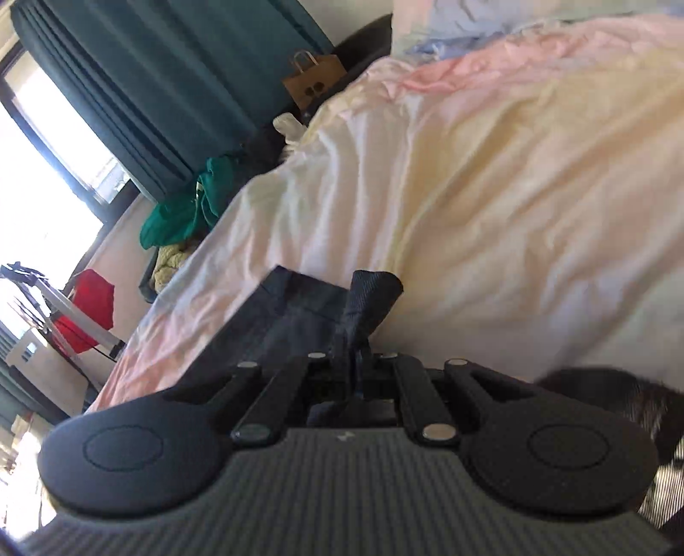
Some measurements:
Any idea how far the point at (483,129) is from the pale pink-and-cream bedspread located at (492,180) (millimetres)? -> 72 mm.
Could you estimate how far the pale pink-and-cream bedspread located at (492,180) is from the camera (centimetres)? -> 20.6 cm.
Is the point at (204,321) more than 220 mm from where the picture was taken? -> Yes.
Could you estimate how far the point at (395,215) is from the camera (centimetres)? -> 23.9 cm.
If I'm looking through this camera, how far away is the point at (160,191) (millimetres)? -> 1257 mm.
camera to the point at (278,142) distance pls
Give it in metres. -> 1.121 m.
